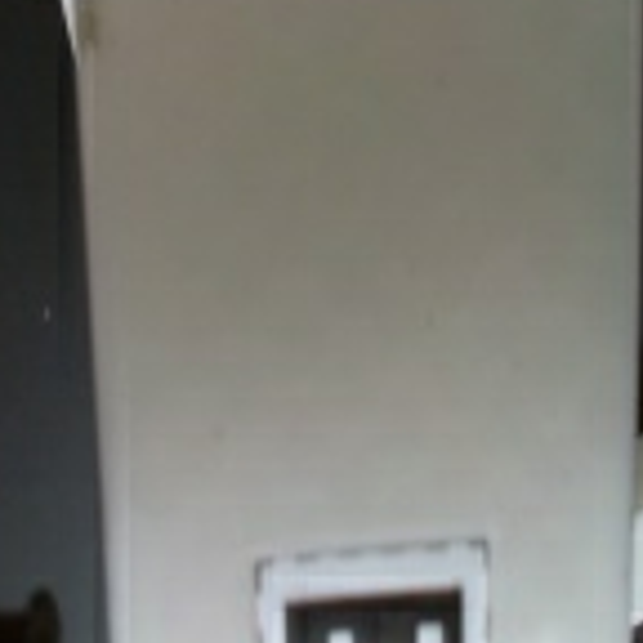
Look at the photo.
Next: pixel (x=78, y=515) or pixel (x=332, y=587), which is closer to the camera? pixel (x=332, y=587)
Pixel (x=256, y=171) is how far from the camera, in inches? 2.8
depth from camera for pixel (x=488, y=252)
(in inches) 2.9
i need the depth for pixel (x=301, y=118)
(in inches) 2.8
